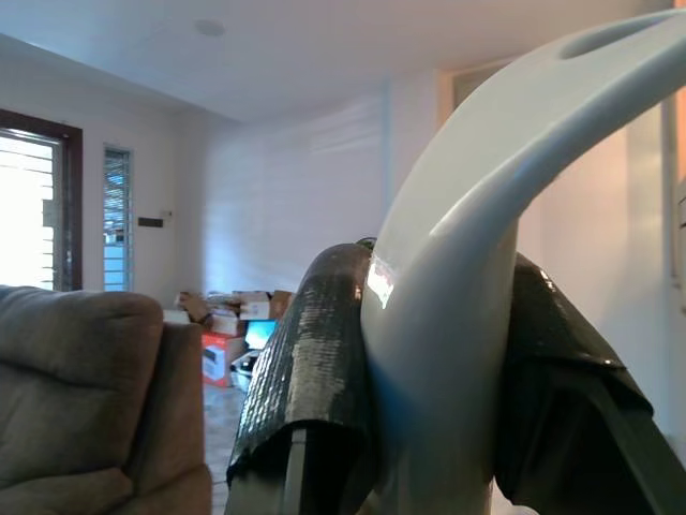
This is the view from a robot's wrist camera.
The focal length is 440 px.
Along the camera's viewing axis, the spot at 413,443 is 6.2cm out.
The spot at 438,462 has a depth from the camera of 6.3cm.
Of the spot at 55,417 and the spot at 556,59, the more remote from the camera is the spot at 55,417.
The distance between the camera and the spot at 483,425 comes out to 6.3cm.
